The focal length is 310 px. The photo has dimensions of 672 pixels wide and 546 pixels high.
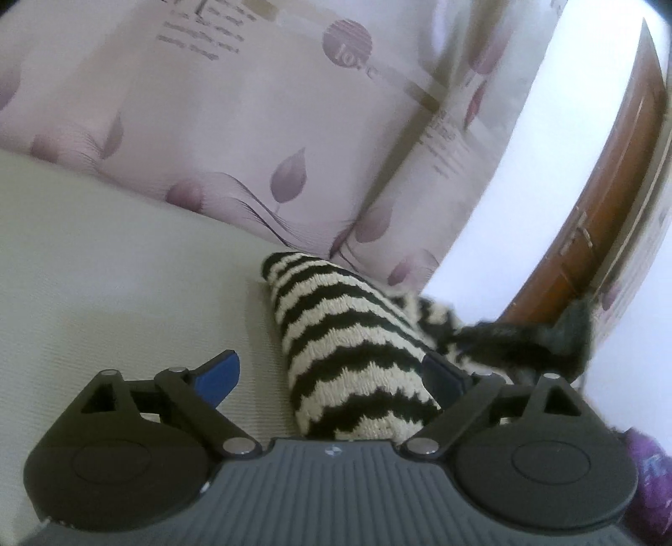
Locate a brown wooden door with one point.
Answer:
(608, 189)

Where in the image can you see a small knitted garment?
(353, 336)

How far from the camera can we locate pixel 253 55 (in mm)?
311

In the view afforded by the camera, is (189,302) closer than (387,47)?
Yes

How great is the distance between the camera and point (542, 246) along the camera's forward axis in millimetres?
777

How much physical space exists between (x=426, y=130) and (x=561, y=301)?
1.022 meters

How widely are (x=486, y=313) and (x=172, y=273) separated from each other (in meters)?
0.853

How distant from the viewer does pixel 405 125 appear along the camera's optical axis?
0.451 m

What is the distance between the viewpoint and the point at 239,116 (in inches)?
14.39

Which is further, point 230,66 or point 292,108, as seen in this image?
point 292,108

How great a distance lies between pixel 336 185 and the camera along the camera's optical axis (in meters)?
0.485

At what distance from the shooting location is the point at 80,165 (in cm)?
31.4

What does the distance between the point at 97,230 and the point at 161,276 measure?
0.099m

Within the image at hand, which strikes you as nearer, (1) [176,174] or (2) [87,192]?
(2) [87,192]

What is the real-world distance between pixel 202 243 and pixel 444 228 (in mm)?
449

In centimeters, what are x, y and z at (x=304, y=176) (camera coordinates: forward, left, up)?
(46.2, 4.3, 15.6)

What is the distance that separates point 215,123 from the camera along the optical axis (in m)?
0.355

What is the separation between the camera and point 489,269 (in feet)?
2.455

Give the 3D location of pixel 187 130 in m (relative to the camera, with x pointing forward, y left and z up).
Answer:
(0.344, 0.187, 0.193)
